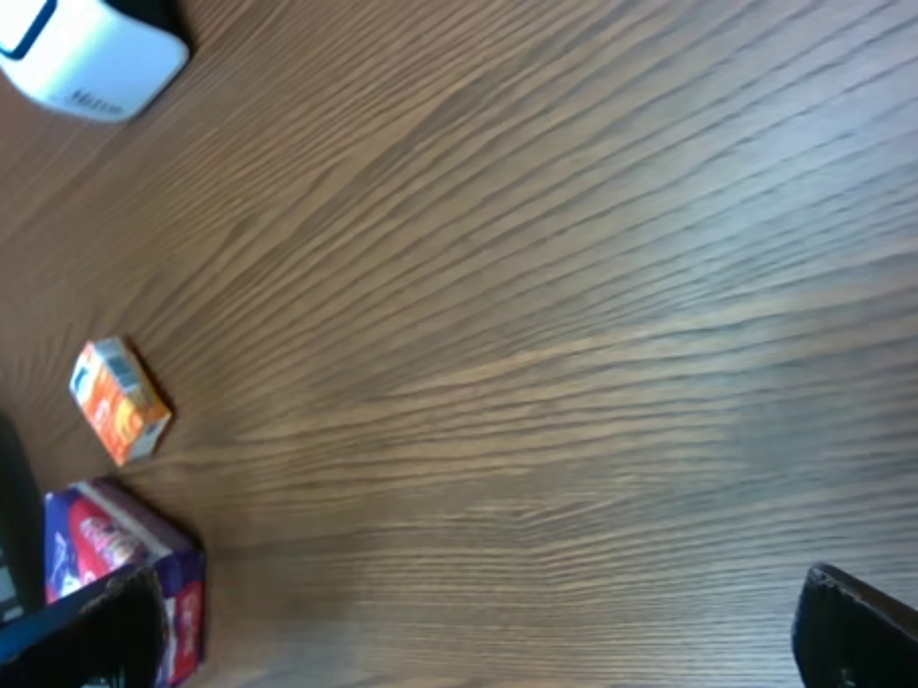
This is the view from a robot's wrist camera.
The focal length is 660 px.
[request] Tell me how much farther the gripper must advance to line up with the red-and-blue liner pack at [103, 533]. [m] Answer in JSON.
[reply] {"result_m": 0.282}
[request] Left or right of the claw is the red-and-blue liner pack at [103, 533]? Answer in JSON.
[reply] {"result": "left"}
